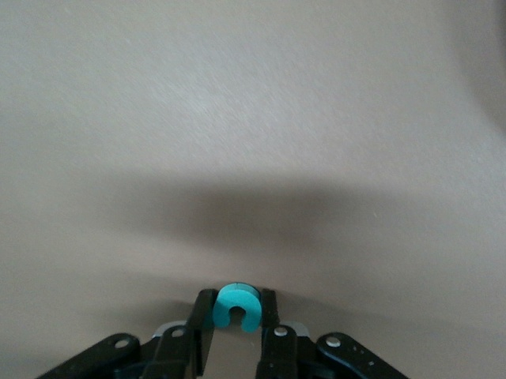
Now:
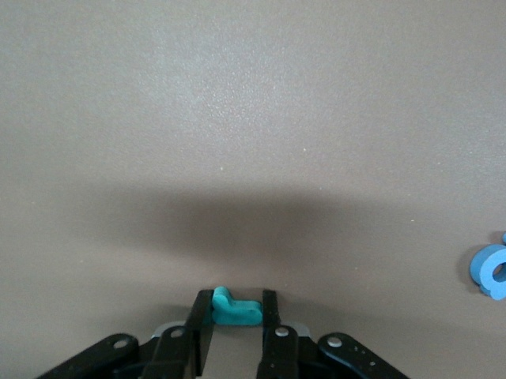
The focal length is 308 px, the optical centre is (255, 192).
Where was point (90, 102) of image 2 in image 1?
[62, 305]
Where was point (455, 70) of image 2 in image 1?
[391, 276]
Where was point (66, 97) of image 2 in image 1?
[41, 301]
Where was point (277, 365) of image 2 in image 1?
on the gripper
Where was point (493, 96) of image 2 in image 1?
[428, 297]
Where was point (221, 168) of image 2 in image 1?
hidden
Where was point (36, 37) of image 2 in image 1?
[16, 253]
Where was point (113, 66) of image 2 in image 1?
[82, 276]
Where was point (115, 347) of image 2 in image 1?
on the gripper
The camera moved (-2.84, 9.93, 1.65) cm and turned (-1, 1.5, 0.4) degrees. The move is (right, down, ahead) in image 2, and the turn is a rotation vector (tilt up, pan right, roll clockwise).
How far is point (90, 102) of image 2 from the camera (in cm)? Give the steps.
In image 1: (62, 305)
Lens distortion: small
With the camera's turn undone = (62, 305) rotated by (1, -1.5, -0.4) degrees = (53, 302)
Shift in y = 302 - 102 = 200 px
Pixels from centre = 302 - 192 = 110 px
Depth = (focal length · move down - pixels from centre · move ahead) / shift = (308 · 9.93 - 110 · 1.65) / 200 = (3058.44 - 181.5) / 200 = 2876.94 / 200 = 14.4 cm
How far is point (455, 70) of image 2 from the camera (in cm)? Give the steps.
In image 1: (391, 276)
Lens distortion: small
With the camera's turn undone = (391, 276) rotated by (1, -1.5, -0.4) degrees = (381, 268)
Shift in y = 268 - 70 = 198 px
Pixels from centre = 268 - 192 = 76 px
Depth = (focal length · move down - pixels from centre · move ahead) / shift = (308 · 9.93 - 76 · 1.65) / 198 = (3058.44 - 125.4) / 198 = 2933.04 / 198 = 14.8 cm
